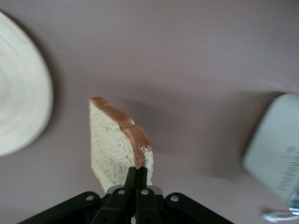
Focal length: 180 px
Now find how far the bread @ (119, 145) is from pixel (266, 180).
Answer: I get 17.7 inches.
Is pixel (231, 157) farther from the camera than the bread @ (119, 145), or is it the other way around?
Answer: I think pixel (231, 157).
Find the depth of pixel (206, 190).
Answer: Around 22.2 inches.
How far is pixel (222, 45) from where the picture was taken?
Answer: Estimated at 16.2 inches.
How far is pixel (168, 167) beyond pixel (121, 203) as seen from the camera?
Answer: Something like 15.7 inches.
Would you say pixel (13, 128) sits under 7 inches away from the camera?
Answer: No.
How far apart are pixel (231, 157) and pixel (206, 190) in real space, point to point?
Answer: ~5.2 inches
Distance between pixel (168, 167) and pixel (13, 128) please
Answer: About 14.9 inches apart.
